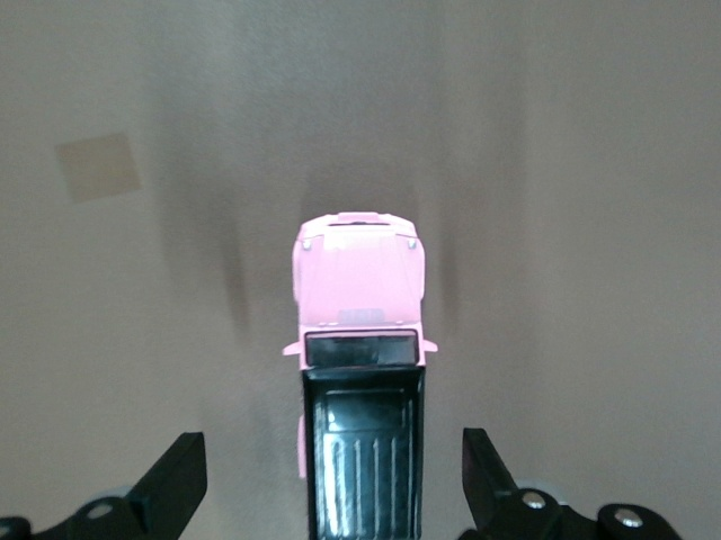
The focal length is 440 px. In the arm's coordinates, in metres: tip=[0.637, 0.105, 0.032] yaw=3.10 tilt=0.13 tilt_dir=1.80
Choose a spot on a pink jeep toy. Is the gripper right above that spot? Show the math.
Pink jeep toy: pixel (362, 291)
Where the gripper would land: (336, 439)
Gap right in the image ~ 0.011 m
Gap up in the image ~ 0.055 m
Image right, in the arm's axes = (cos(yaw), sin(yaw)) = (cos(3.10), sin(3.10)) = (-0.999, 0.042)
Image up, in the arm's axes = (-sin(yaw), cos(yaw)) = (-0.042, -0.999)
Move = gap right * image right + gap up * image up = 0.011 * (-0.999, 0.042) + 0.055 * (-0.042, -0.999) = (-0.013, -0.054) m
New position = tip + move = (0.637, 0.105) + (-0.013, -0.054) = (0.624, 0.051) m
Distance to move = sqrt((-0.013)**2 + (-0.054)**2) = 0.056 m
Lined up (within 0.02 m)? 0.056 >= 0.02, so no
